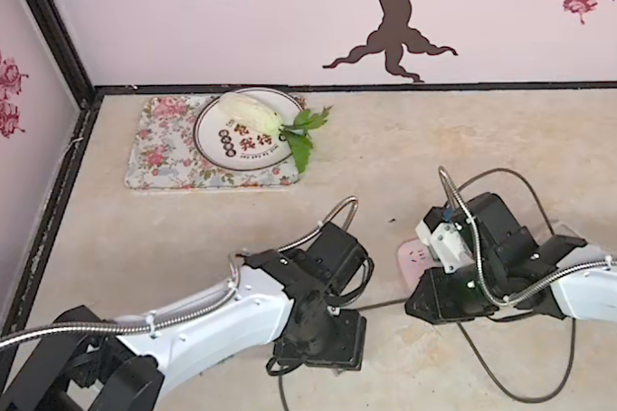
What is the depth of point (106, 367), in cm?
48.6
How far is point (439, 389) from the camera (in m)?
0.879
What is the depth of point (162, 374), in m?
0.460
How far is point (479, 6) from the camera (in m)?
1.170
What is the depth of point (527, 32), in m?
1.214
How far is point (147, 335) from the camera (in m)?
0.494
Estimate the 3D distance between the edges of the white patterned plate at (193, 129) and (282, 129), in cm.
16.6
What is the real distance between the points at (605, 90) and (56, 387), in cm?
104.6
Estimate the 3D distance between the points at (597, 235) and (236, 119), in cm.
63.4
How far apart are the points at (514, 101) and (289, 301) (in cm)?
73.1
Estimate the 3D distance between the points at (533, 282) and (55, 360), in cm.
42.5
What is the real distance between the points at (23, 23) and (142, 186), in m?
0.333
